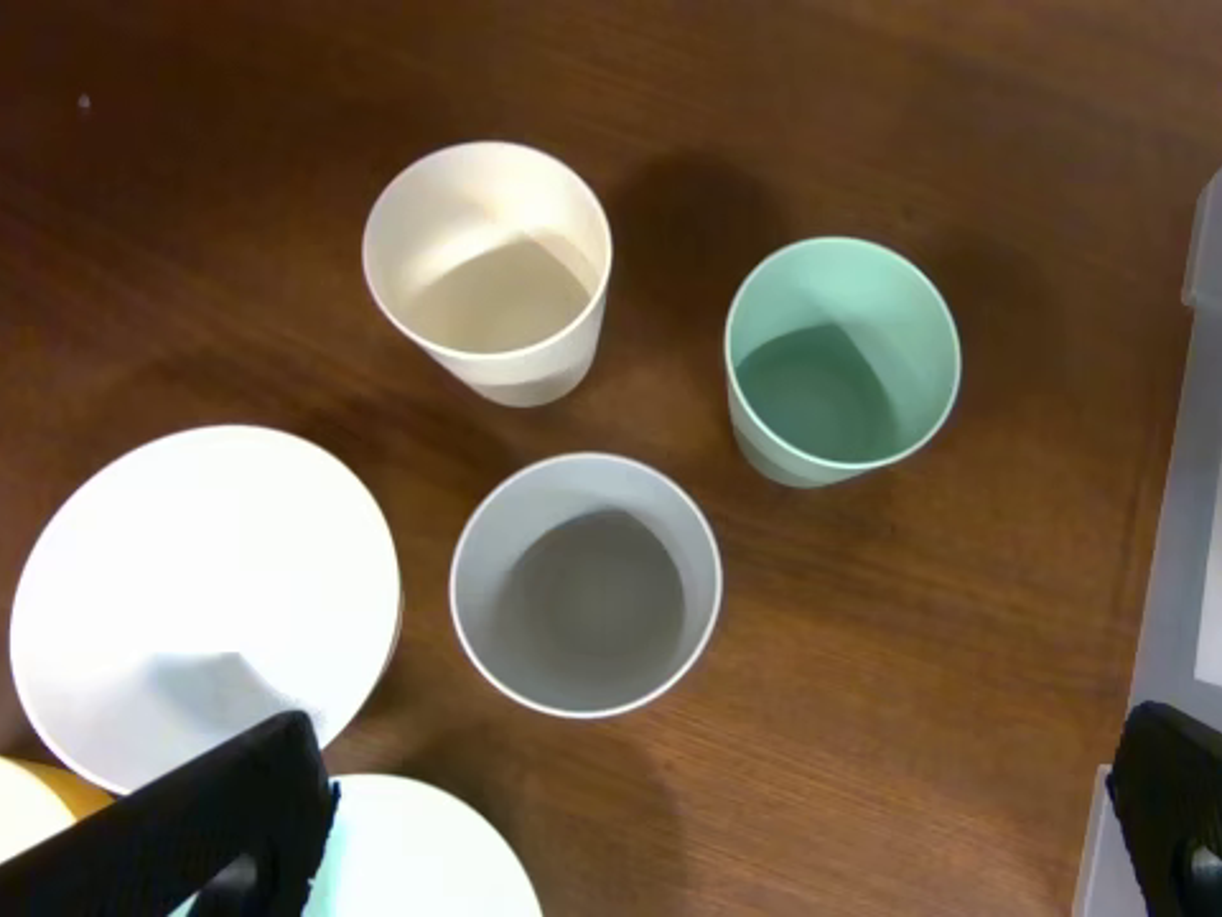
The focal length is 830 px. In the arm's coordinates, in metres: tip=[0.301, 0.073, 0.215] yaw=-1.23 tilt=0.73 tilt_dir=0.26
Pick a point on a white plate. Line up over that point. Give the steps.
White plate: pixel (204, 620)
Where the gripper would land: (684, 707)
Offset right in the picture ≈ -0.180 m
Offset up in the picture ≈ 0.030 m
Picture right, in the arm's axes = (cos(yaw), sin(yaw)) = (cos(-1.23), sin(-1.23)) = (0.334, -0.942)
Picture up, in the arm's axes = (-sin(yaw), cos(yaw)) = (0.942, 0.334)
Move = offset right × picture right + offset up × picture up = -0.180 × (0.334, -0.942) + 0.030 × (0.942, 0.334) = (-0.032, 0.180) m
Goal = tip + move = (0.301, 0.073) + (-0.032, 0.180) = (0.269, 0.253) m
Distance to move = √((-0.032)² + 0.180²) = 0.183 m
Lined up to begin with (within 0.02 m)? 0.183 ≥ 0.02, so no
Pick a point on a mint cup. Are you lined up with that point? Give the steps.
Mint cup: pixel (838, 340)
Where the gripper would land: (684, 707)
Offset right in the picture ≈ 0.059 m
Offset up in the picture ≈ 0.142 m
Picture right, in the arm's axes = (cos(yaw), sin(yaw)) = (cos(-1.23), sin(-1.23)) = (0.334, -0.942)
Picture up, in the arm's axes = (-sin(yaw), cos(yaw)) = (0.942, 0.334)
Move = offset right × picture right + offset up × picture up = 0.059 × (0.334, -0.942) + 0.142 × (0.942, 0.334) = (0.153, -0.008) m
Goal = tip + move = (0.301, 0.073) + (0.153, -0.008) = (0.454, 0.065) m
Distance to move = √(0.153² + (-0.008)²) = 0.153 m
Lined up (within 0.02 m)? 0.153 ≥ 0.02, so no
